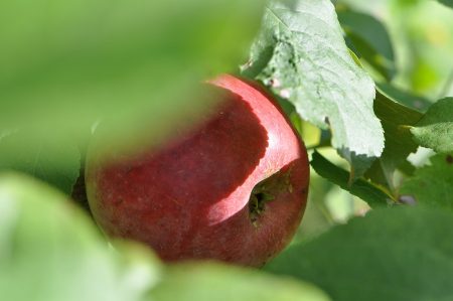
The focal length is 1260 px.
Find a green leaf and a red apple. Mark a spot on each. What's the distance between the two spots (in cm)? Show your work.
Green leaf: pixel (393, 139), depth ≈ 45.2 cm
Red apple: pixel (210, 184), depth ≈ 40.7 cm
Difference across the image ≈ 6.7 cm
Depth difference = 45.2 - 40.7 = 4.5 cm
Total distance = √(difference across the image² + depth difference²) = √(6.7² + 4.5²) = 8.1 cm
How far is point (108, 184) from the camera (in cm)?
41.5
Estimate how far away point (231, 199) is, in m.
0.413
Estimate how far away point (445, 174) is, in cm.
49.0
